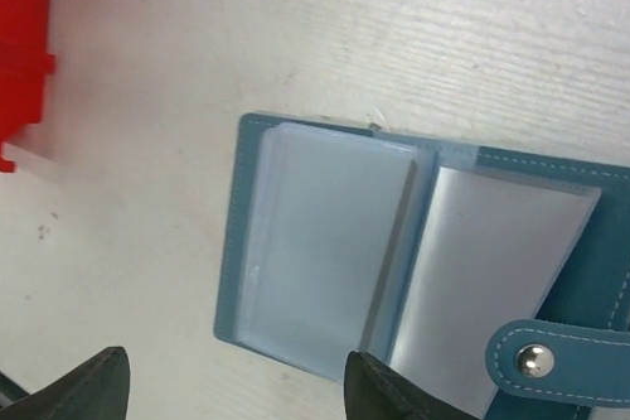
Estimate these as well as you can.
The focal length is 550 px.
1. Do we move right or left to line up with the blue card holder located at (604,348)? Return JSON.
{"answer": "right"}
